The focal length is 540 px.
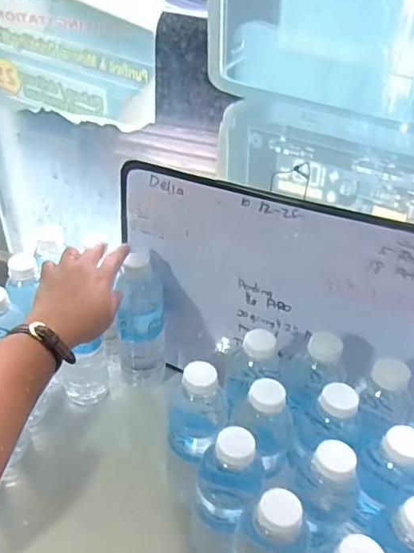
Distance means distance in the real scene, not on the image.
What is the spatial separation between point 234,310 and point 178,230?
11.6cm

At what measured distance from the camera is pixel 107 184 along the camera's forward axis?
634 millimetres

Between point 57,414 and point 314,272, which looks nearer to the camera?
point 314,272

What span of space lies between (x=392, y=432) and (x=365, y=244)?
0.182 metres

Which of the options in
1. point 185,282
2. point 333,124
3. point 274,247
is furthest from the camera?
point 185,282

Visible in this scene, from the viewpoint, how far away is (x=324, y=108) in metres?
0.515

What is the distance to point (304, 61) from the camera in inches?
19.64

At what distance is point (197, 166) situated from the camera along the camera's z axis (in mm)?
586

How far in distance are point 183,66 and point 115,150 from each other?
4.92 inches

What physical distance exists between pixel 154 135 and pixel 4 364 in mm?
305

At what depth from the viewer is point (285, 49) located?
496 mm

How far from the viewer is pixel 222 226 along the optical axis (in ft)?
1.935

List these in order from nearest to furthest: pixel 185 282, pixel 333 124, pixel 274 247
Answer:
pixel 333 124
pixel 274 247
pixel 185 282

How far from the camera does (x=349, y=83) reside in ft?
1.630

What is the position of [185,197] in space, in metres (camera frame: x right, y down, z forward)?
(-0.026, -0.084, 0.592)

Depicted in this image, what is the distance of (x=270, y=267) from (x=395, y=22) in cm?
24.7

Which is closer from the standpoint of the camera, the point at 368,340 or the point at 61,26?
the point at 61,26

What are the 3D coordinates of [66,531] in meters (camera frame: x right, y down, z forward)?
(-0.159, 0.290, 0.573)

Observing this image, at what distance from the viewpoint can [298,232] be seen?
558mm

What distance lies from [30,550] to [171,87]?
20.13 inches

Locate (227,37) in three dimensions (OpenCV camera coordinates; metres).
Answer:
(0.015, -0.209, 0.503)

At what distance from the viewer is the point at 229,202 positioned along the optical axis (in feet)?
1.872
